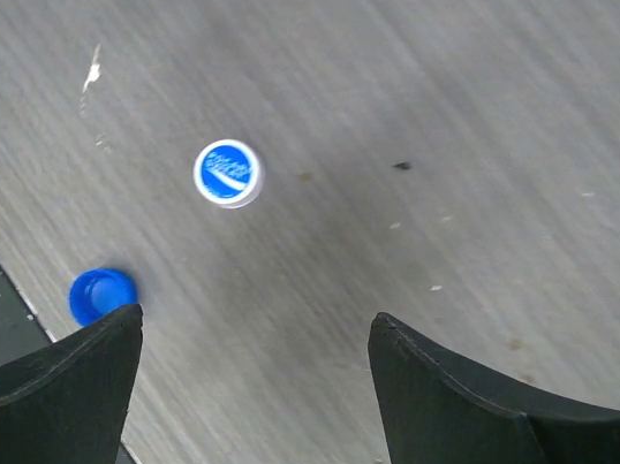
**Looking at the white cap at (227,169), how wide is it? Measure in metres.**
0.030m

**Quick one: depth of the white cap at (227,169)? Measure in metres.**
0.204m

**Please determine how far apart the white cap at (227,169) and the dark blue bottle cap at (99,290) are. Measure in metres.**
0.088m

